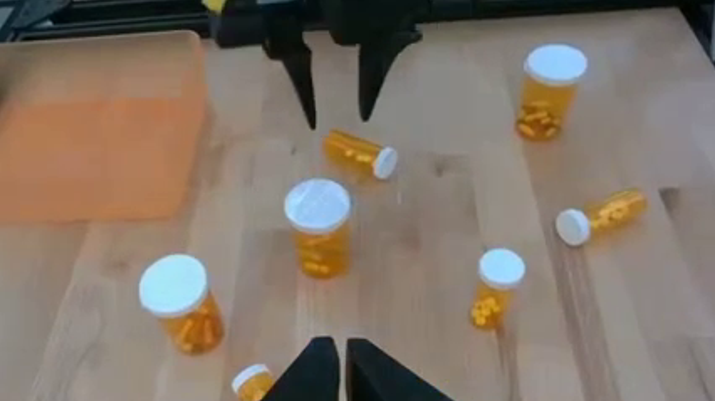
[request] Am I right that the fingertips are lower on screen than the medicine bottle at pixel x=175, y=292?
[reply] yes
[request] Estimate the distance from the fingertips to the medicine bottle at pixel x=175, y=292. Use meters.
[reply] 0.247 m
